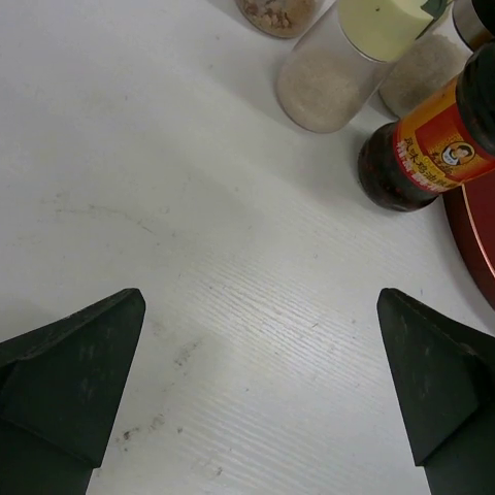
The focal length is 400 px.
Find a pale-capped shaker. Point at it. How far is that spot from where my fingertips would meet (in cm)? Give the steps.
Where the fingertips would meet: at (259, 298), depth ≈ 14.9 cm
Pale-capped shaker: at (347, 62), depth ≈ 22.8 cm
Ahead = object depth - fingertip depth = 22.8 - 14.9 = 7.9 cm
Right of the fingertips ≈ 4.8 cm
Down from the fingertips ≈ -12.5 cm
Distance = √(ahead² + right² + down²) = √(7.9² + 4.8² + (-12.5)²) = 15.5 cm
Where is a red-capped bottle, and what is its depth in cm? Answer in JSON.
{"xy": [465, 124], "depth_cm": 20.7}
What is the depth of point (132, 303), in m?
0.143
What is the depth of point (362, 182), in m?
0.287
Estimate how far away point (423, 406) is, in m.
0.107
